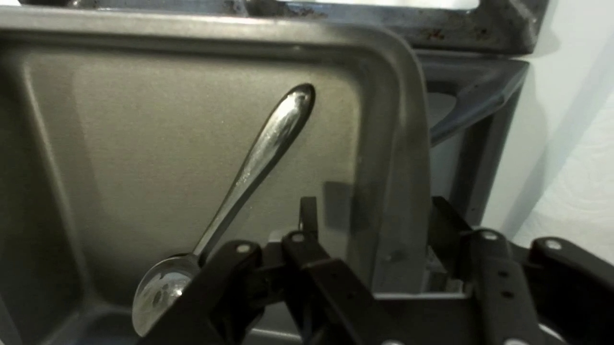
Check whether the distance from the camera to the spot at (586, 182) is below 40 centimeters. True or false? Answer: True
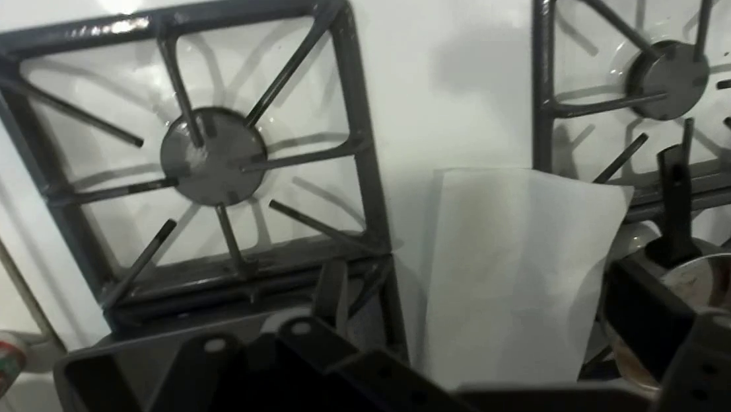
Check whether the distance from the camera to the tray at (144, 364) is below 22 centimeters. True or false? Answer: False
